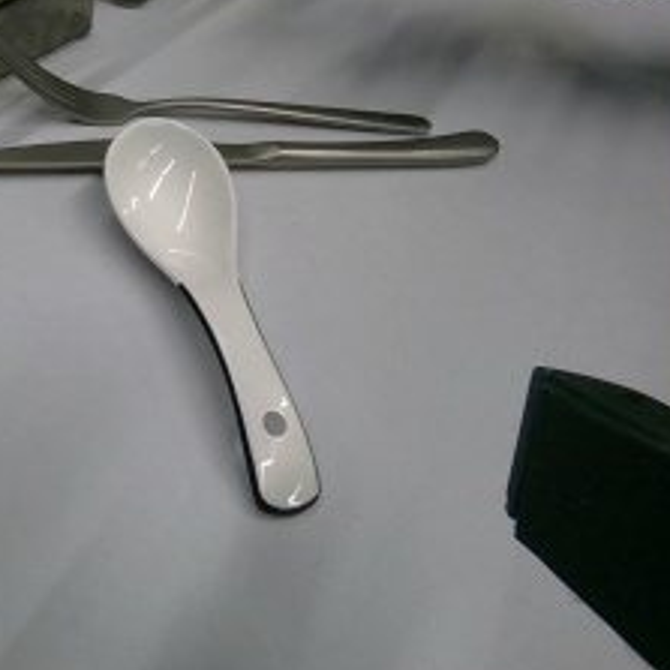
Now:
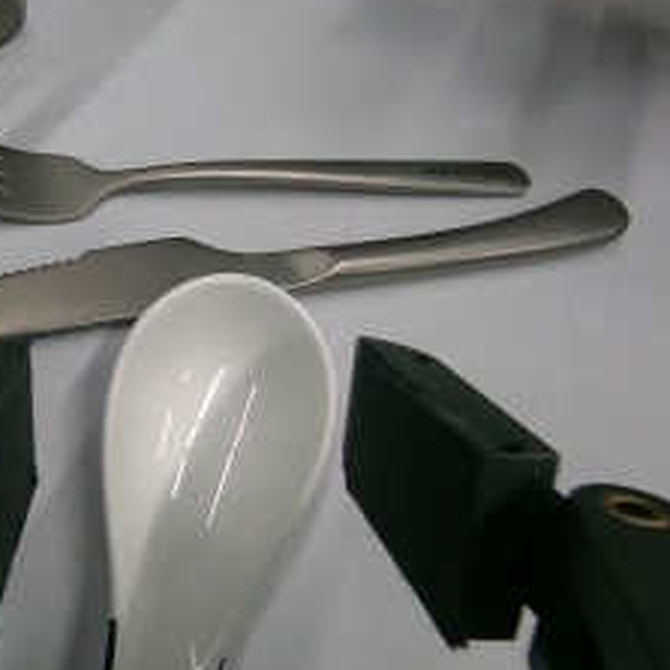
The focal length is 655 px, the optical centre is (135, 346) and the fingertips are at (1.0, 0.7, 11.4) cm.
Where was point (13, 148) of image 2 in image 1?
[82, 88]
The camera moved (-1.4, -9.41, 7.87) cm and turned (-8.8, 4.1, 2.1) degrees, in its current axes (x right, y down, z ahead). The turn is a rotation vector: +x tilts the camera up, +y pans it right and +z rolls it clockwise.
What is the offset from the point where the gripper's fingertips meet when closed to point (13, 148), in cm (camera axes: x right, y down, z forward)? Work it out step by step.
Same point in image 1: (82, 88)
Lens distortion: small
With the camera's turn undone = (82, 88) rotated by (8.8, -4.1, -2.1) degrees = (16, -37)
Disparity in y = -37 − 148 = -185 px
Pixels from centre = -37 − 346 = -383 px
Depth = (focal length × move down − pixels from centre × move ahead) ÷ disparity = (655 × (-9.41) − (-383) × 7.87) ÷ (-185) = (-6163.55 − (-3014.21)) ÷ (-185) = -3149.34 ÷ (-185) = 17.0 cm
Right of the camera = (x − centre x) × depth ÷ focal length = (13 − 135) × 17.0 ÷ 655 = -3.2 cm
Down from the camera = (y − centre y) × depth ÷ focal length = (148 − 346) × 17.0 ÷ 655 = -5.1 cm
From the fingertips = (right, down, depth) − fingertips = (-3.2, -5.1, 17.0) − (1.0, 0.7, 11.4) = (-4.2, -5.8, 5.6) cm
Between the fingers? no
